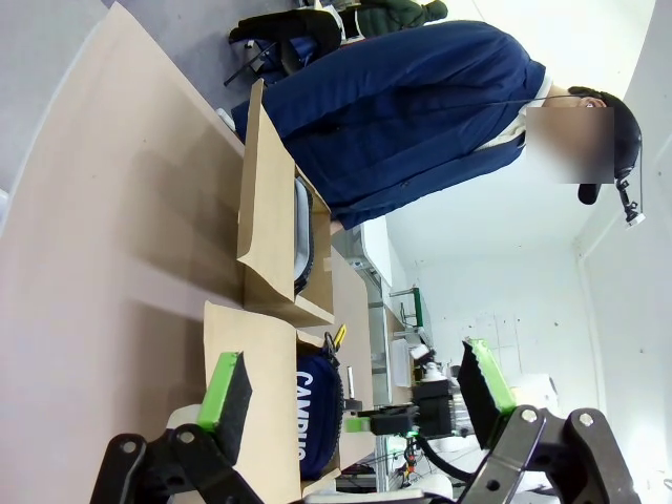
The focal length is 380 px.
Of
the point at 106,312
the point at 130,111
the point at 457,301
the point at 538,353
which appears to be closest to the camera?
the point at 106,312

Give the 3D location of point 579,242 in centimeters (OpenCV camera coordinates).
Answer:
(264.9, -16.9, 356.2)

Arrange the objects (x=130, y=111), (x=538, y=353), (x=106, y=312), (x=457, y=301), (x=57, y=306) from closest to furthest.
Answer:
1. (x=57, y=306)
2. (x=106, y=312)
3. (x=130, y=111)
4. (x=538, y=353)
5. (x=457, y=301)

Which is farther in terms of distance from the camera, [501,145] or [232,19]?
[232,19]

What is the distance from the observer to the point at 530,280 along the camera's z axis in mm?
3696

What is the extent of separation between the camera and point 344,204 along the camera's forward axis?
91.1 centimetres

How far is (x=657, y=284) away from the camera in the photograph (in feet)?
6.73

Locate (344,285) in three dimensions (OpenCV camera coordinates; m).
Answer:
(0.026, 0.079, 1.092)

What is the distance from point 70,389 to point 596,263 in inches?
157.35

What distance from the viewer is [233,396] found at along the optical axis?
111mm

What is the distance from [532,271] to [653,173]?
6.081ft

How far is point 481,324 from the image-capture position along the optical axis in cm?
373.9

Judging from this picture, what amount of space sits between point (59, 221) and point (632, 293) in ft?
11.28

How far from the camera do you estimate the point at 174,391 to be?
1.266 ft

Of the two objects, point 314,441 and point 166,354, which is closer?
point 166,354

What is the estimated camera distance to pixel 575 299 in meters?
3.38

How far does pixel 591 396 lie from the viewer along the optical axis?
289.0 centimetres

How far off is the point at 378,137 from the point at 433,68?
185 mm

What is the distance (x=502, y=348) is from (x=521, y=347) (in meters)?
0.20

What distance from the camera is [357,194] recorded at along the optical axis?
34.31 inches

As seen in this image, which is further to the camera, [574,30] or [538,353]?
[538,353]

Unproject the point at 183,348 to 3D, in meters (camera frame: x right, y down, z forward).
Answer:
(-0.179, 0.106, 0.414)

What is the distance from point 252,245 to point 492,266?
4008mm
